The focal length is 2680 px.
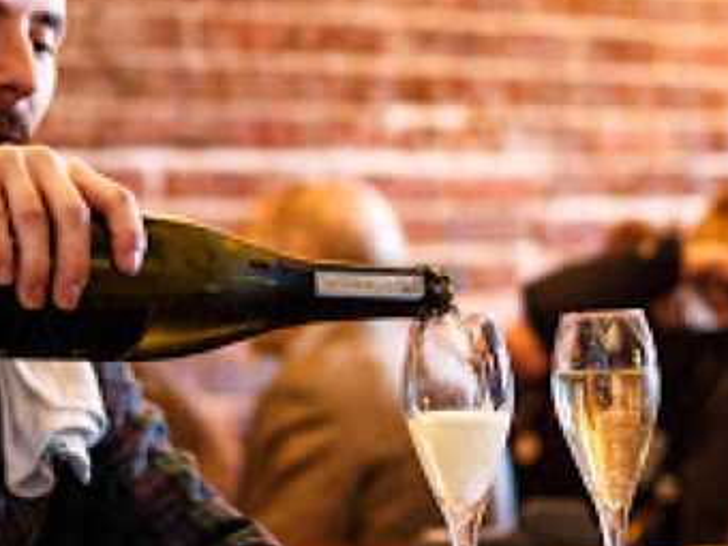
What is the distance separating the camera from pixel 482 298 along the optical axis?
5324 millimetres

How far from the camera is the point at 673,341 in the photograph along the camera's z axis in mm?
4566

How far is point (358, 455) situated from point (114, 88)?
116cm

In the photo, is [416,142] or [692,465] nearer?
[692,465]

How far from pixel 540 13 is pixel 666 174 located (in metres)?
0.47

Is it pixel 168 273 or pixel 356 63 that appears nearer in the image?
pixel 168 273

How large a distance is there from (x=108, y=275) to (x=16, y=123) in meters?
0.40

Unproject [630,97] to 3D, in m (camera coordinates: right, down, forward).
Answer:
(0.56, -0.37, 5.56)

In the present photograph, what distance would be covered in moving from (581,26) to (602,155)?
27 centimetres

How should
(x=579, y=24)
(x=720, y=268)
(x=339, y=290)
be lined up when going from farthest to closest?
(x=579, y=24)
(x=720, y=268)
(x=339, y=290)

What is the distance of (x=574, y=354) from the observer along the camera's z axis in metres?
1.77

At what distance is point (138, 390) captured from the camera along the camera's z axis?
2083mm

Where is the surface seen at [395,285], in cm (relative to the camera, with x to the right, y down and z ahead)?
(2, 1, 167)

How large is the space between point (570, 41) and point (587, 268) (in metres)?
0.70

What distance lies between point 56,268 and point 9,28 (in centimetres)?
60

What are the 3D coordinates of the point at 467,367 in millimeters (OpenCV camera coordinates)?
(65, 59, 1687)

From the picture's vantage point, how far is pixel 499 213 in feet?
17.6

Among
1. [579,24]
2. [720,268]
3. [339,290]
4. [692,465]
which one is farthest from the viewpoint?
[579,24]

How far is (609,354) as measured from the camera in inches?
69.5

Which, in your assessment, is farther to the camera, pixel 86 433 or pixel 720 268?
pixel 720 268

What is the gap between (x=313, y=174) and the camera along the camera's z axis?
5063mm

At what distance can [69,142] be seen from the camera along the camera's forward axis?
15.4 ft

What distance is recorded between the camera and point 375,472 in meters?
3.89
